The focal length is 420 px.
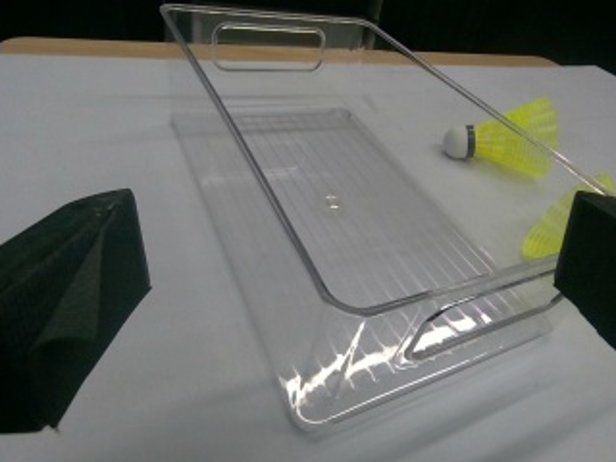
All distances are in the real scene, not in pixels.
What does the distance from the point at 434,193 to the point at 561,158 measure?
0.10 meters

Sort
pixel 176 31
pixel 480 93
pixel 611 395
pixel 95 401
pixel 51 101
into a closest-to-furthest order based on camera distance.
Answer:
pixel 95 401 < pixel 611 395 < pixel 176 31 < pixel 51 101 < pixel 480 93

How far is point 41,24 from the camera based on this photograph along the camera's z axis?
1416 mm

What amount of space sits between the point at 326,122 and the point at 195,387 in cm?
25.1

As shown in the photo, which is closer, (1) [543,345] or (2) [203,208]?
(1) [543,345]

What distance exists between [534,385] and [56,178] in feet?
0.90

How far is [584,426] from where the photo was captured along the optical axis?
0.577 feet

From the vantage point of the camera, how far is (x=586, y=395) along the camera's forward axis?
0.619ft

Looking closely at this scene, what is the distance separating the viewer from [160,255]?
0.701ft

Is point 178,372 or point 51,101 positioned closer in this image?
point 178,372

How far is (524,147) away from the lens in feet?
0.72

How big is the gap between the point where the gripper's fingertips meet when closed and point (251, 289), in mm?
107

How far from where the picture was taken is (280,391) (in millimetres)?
169

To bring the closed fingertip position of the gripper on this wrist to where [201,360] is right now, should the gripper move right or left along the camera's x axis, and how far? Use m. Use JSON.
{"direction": "left", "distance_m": 0.055}

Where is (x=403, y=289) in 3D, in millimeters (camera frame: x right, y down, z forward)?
(51, 32, 222)

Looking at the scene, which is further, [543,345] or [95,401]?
[543,345]

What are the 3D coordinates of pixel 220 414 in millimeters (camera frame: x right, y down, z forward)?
(-33, 69, 159)

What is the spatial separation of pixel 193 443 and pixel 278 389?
3.6 cm

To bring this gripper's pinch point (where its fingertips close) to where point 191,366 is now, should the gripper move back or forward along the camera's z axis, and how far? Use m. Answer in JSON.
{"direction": "forward", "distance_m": 0.064}

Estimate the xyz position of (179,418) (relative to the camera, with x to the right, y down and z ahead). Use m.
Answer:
(-0.047, 0.069, 0.155)

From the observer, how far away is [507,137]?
22.8cm

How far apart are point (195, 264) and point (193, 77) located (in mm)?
92

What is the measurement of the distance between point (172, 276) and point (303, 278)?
0.312 feet

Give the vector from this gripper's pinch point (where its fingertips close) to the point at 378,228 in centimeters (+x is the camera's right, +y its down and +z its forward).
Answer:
(3.3, 0.3, 15.1)

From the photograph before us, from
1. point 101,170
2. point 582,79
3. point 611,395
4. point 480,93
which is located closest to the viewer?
point 611,395

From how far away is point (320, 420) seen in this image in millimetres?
162

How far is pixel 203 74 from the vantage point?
0.20 m
